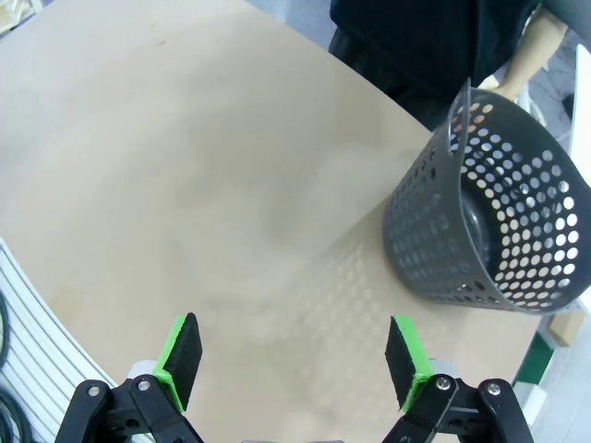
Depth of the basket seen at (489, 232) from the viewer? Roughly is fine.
45 cm.
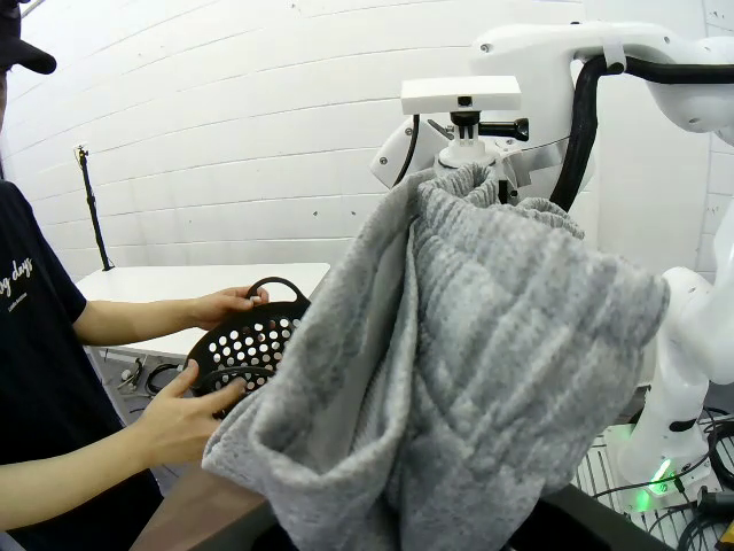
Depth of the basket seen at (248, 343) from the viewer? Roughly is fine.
67 cm.
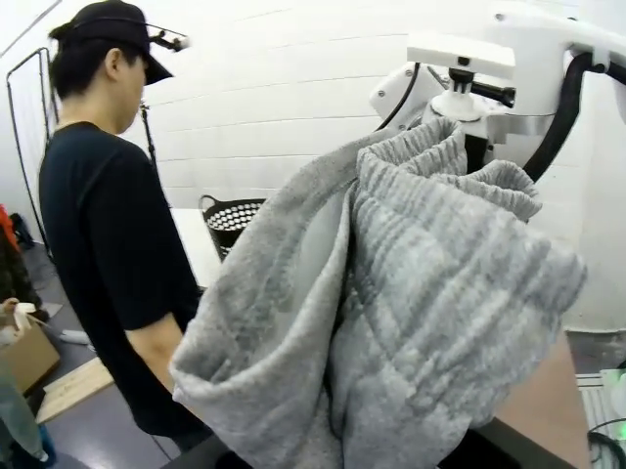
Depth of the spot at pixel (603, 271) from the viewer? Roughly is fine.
145 cm.
